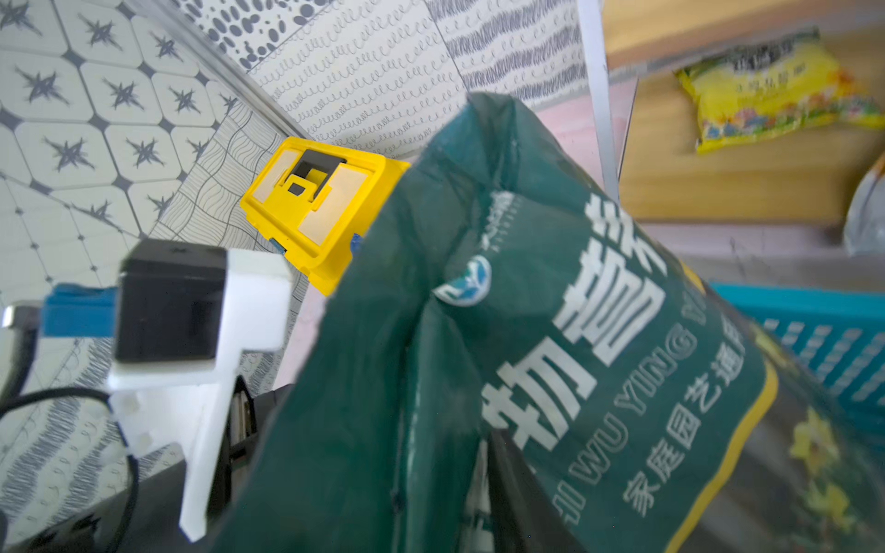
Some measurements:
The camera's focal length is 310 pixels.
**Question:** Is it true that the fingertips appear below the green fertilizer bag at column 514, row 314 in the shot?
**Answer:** Yes

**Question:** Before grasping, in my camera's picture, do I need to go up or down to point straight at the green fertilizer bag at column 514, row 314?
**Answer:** Up

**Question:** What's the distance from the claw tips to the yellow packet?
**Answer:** 399 mm

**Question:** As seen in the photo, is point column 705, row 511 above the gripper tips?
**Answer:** No

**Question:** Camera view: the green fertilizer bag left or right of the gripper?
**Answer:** Right

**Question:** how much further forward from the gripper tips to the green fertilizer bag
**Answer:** 28 mm

